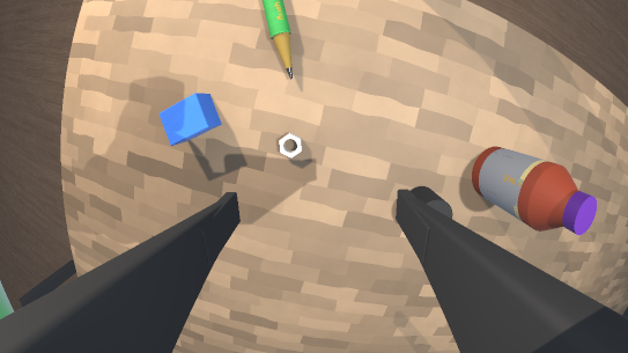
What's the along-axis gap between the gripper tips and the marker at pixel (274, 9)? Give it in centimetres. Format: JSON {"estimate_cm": 11}
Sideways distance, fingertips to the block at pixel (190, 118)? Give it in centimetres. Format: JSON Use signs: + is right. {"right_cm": -11}
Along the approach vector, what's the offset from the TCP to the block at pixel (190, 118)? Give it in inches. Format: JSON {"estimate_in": 4}
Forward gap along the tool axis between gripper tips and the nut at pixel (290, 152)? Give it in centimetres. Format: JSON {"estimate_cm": 12}
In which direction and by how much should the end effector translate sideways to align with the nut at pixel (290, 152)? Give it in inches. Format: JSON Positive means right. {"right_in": -1}
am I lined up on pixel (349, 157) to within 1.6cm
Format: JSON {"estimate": false}
